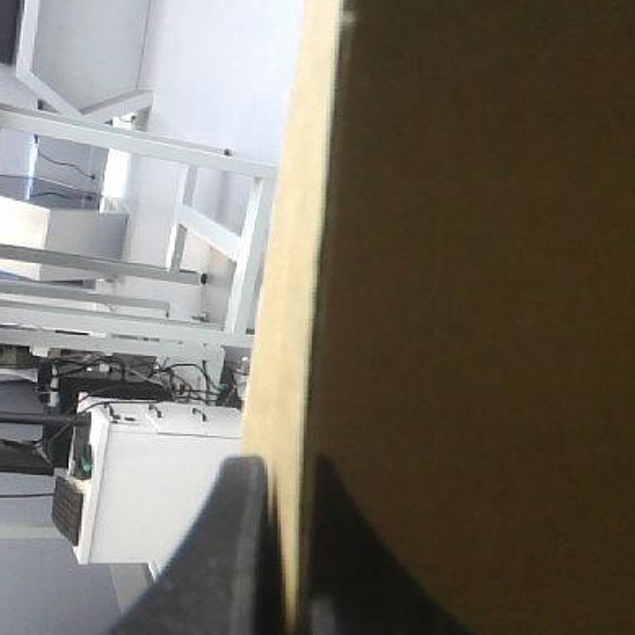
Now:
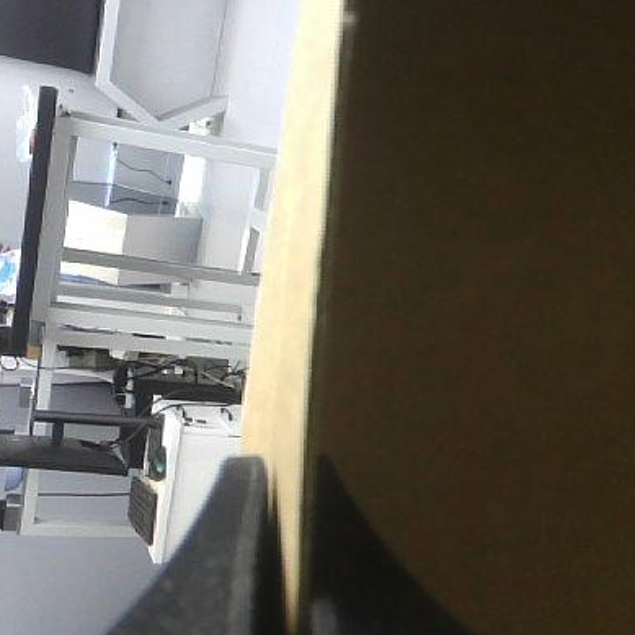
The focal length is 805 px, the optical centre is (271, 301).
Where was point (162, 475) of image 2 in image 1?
[88, 474]
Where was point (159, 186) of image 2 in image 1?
[82, 181]
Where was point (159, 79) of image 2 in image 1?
[82, 71]
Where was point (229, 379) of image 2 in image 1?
[156, 376]
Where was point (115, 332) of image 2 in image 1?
[37, 328]
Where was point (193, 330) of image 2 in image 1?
[119, 327]
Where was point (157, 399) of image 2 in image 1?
[83, 396]
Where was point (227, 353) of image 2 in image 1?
[155, 350]
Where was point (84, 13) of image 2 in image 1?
[3, 1]
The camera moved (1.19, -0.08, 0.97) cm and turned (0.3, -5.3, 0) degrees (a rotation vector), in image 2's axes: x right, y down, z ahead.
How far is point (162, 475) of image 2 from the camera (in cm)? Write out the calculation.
Match in image 1: (88, 474)
Lens distortion: small
Corrected for the turn = (88, 474) rotated by (-0.3, 5.3, 0) degrees = (165, 476)
Parallax in x = 165 - 162 = 3 px, too small to triangulate
Estimated depth ≈ 251.1 cm
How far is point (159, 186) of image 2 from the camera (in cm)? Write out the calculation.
Match in image 1: (82, 181)
Lens distortion: small
Corrected for the turn = (82, 181) rotated by (-0.3, 5.3, 0) degrees = (159, 187)
Parallax in y = 187 - 186 = 1 px, too small to triangulate
Estimated depth ≈ 568.1 cm
